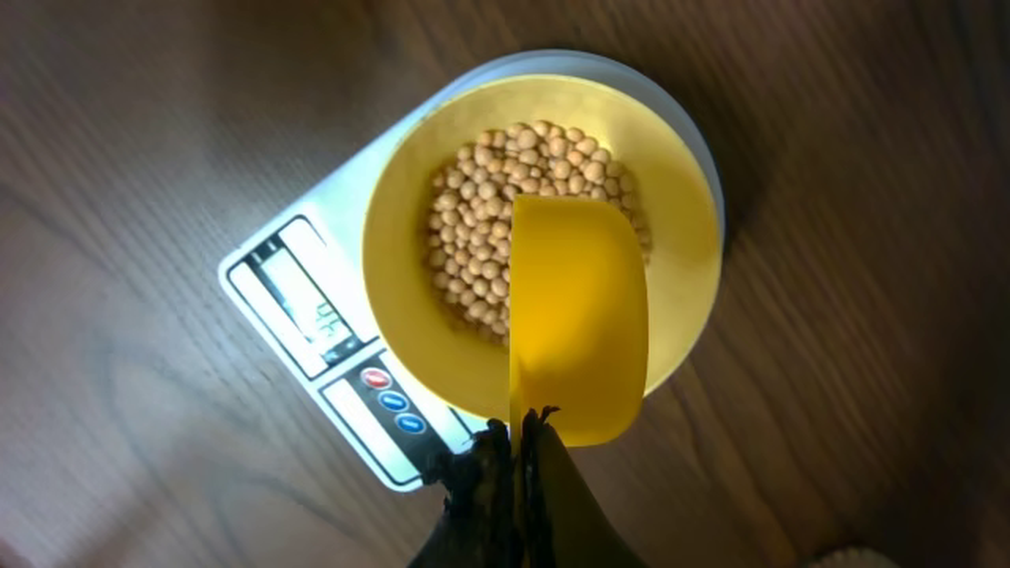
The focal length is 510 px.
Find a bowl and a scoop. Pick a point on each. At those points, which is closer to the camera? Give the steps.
Bowl: at (453, 362), depth ≈ 19.8 cm
Scoop: at (579, 308), depth ≈ 11.8 cm
Comparison: 11.8 < 19.8
Answer: scoop
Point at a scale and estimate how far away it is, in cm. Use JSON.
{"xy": [292, 283], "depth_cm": 24.2}
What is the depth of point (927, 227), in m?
0.24
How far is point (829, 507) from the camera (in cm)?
28.1
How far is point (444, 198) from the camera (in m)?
0.19
